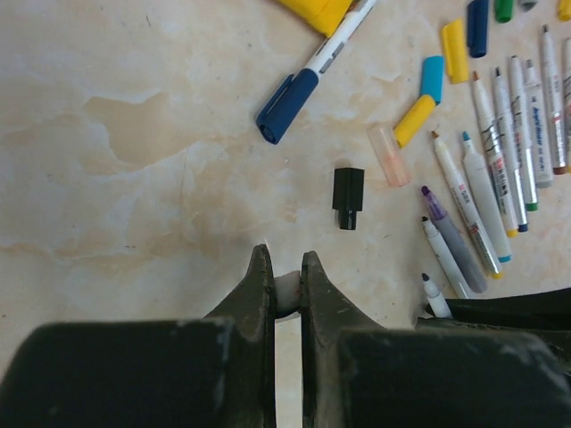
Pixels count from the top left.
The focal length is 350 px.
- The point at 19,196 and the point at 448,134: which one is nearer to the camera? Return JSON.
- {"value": "point at 19,196"}
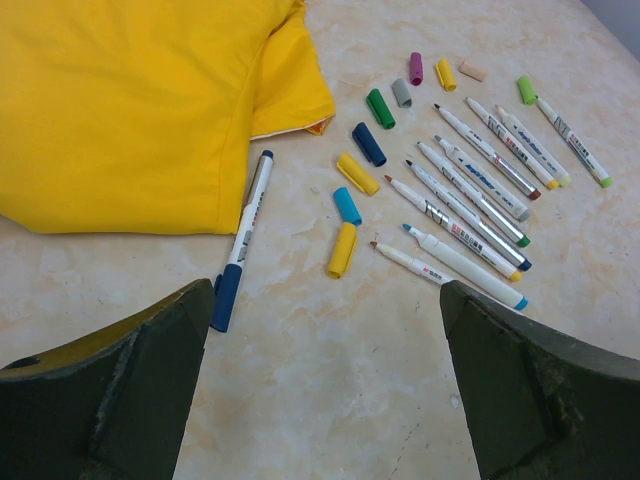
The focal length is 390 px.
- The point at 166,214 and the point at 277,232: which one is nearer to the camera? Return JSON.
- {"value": "point at 166,214"}
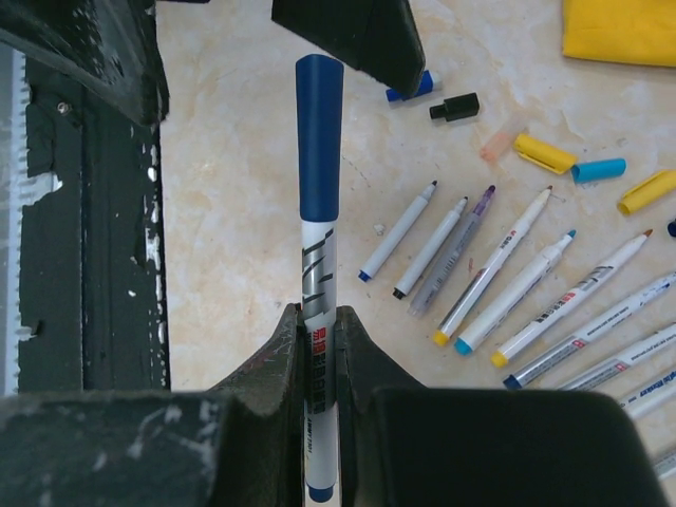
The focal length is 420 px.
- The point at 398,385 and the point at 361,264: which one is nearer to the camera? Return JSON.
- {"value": "point at 398,385"}
